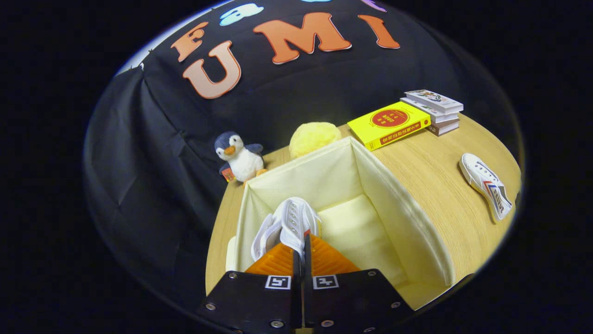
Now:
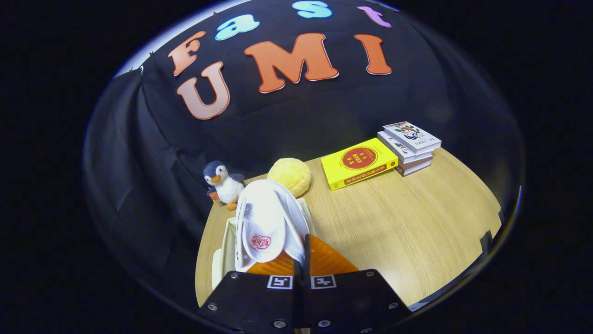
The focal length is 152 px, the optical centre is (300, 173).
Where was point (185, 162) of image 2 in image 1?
[194, 146]
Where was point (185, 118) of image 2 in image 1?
[192, 101]
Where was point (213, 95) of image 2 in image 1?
[223, 72]
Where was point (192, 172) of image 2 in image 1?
[202, 157]
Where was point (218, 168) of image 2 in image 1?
[232, 137]
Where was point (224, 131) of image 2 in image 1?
[237, 108]
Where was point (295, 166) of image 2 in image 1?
[323, 126]
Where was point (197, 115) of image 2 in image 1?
[206, 95]
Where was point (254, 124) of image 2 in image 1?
[269, 96]
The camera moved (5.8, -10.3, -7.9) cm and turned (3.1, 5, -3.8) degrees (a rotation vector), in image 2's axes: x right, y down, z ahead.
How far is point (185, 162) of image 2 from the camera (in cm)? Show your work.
In image 1: (194, 146)
Lens distortion: too large to triangulate
Depth by eye ~ 77.6 cm
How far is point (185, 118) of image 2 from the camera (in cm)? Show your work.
In image 1: (192, 101)
Lens distortion: too large to triangulate
Depth by eye ~ 62.0 cm
